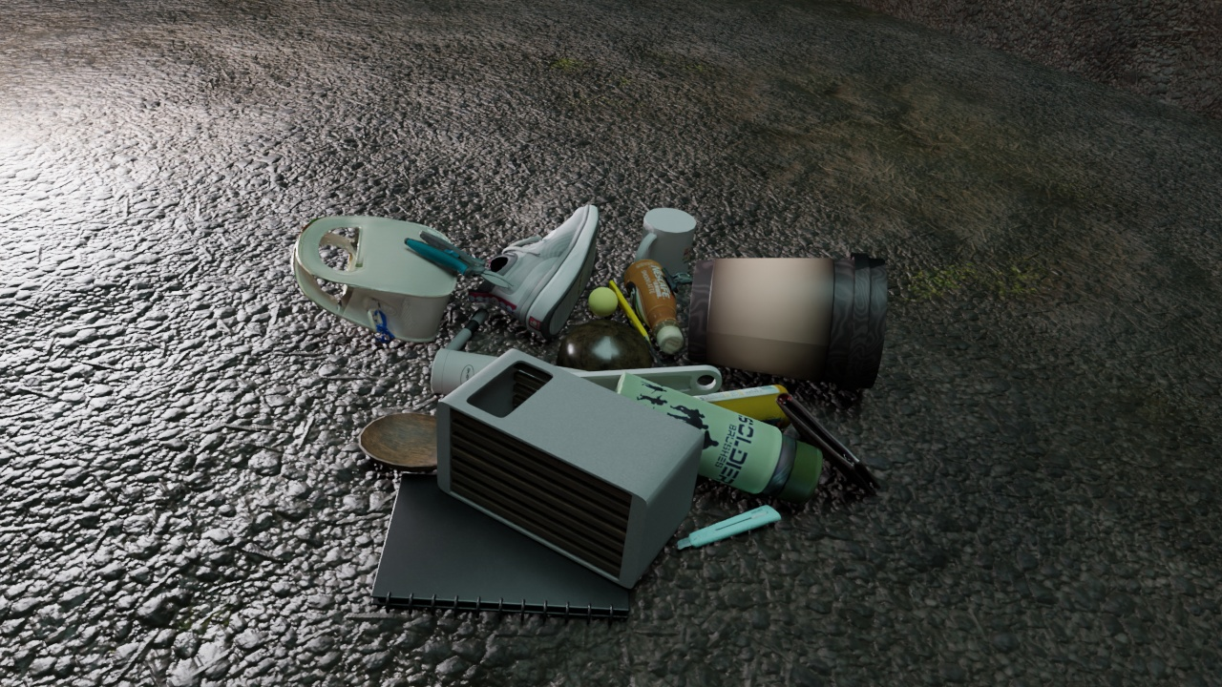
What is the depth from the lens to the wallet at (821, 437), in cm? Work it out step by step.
Edge pixels: (777, 398), (876, 492)
True span across the view ~ 15.1 cm
Span in pixels = sqrt((876 - 777)**2 + (492 - 398)**2) = 137 px
Focal length ~ 880 px
Distance = focal length * true span / span in pixels = 880 * 15.1 / 137 = 97.0 cm
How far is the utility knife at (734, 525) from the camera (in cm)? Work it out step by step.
Edge pixels: (676, 544), (777, 511)
True span across the view ~ 10.8 cm
Span in pixels = sqrt((777 - 676)**2 + (544 - 511)**2) = 106 px
Distance = focal length * true span / span in pixels = 880 * 10.8 / 106 = 89.7 cm
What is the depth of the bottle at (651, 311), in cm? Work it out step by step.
Edge pixels: (636, 260), (678, 353)
True span across the view ~ 13.7 cm
Span in pixels = sqrt((678 - 636)**2 + (353 - 260)**2) = 102 px
Distance = focal length * true span / span in pixels = 880 * 13.7 / 102 = 118.2 cm
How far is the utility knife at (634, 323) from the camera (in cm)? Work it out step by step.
Edge pixels: (608, 280), (652, 351)
True span across the view ~ 11.1 cm
Span in pixels = sqrt((652 - 608)**2 + (351 - 280)**2) = 84 px
Distance = focal length * true span / span in pixels = 880 * 11.1 / 84 = 116.3 cm
